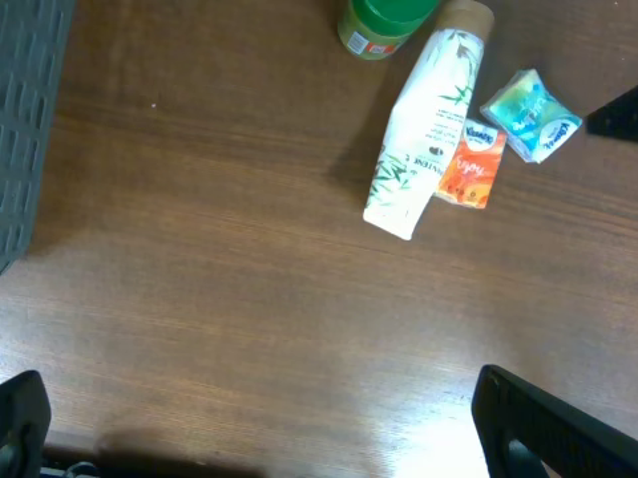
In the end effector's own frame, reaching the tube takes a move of 150 millimeters to the right, 12 millimeters up and 330 millimeters forward.
